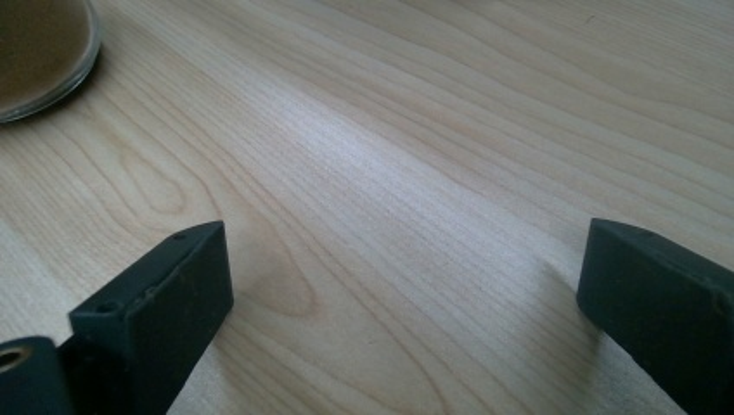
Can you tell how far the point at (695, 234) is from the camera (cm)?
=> 13.3 cm.
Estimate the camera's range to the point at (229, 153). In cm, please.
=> 14.8 cm.
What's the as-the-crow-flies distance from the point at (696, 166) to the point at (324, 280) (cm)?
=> 15.2 cm.
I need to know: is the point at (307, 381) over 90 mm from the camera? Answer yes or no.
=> Yes.
